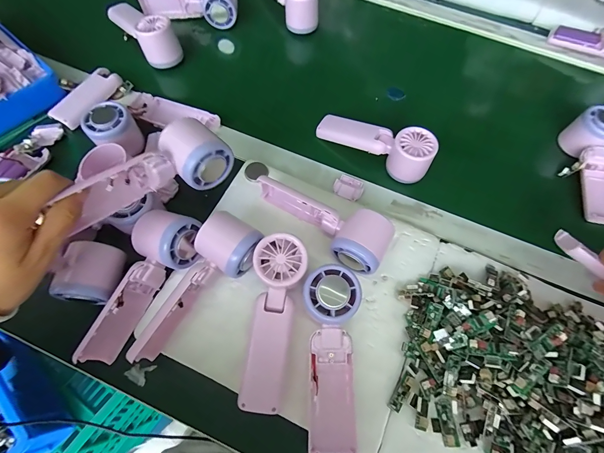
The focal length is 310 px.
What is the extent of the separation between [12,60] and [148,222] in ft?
1.03

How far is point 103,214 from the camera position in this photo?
0.934 feet

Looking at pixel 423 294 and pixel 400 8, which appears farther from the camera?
pixel 400 8

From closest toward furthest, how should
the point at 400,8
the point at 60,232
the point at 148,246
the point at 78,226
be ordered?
the point at 60,232 → the point at 78,226 → the point at 148,246 → the point at 400,8

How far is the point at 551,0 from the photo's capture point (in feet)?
1.78

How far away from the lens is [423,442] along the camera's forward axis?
0.955 feet

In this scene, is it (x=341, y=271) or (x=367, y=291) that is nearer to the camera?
(x=341, y=271)

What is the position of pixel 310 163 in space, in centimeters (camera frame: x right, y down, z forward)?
(1.3, -8.8, 42.9)

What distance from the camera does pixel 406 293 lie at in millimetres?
335

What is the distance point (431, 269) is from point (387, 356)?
11.5 cm

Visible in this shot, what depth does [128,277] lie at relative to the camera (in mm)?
309

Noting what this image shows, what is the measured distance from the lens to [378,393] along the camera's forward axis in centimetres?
30.7

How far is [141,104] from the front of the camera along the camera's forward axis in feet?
1.48

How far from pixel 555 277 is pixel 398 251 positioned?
192mm

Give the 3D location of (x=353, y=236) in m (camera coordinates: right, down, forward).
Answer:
(0.055, 0.011, 0.326)

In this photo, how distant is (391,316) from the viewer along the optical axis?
338 millimetres

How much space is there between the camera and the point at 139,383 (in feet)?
1.03

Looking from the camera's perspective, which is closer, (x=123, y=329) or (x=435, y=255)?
(x=123, y=329)

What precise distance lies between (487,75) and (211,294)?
0.76m

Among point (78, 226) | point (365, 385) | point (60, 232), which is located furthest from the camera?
point (365, 385)

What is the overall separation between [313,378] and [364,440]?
0.08m

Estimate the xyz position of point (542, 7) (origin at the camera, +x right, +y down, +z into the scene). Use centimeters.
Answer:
(43.7, -39.7, 54.7)

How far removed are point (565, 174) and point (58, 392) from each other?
35.22 inches
